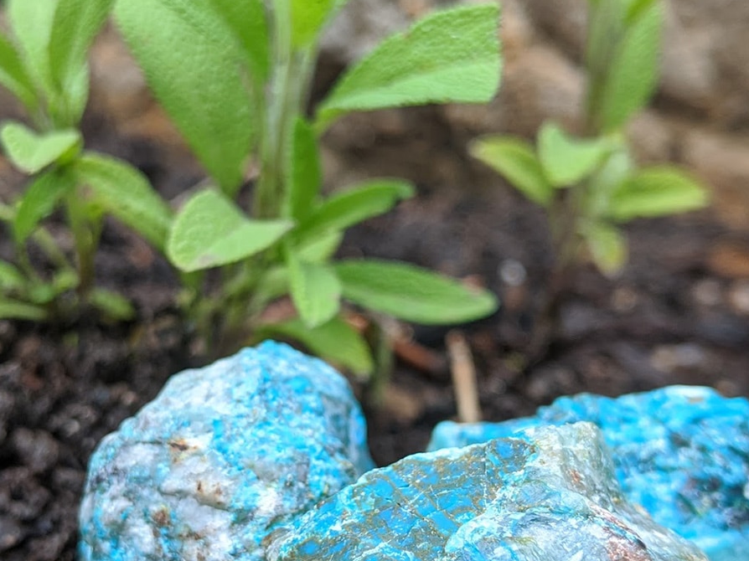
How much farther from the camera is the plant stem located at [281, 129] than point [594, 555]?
Around 4.4 cm.
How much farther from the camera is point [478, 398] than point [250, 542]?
Around 6.1 cm.
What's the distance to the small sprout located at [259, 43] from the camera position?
Around 20.2 cm.
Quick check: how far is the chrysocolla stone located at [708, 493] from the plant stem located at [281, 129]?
Around 7.5 cm.
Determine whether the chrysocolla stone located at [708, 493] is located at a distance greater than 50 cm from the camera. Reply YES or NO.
NO.
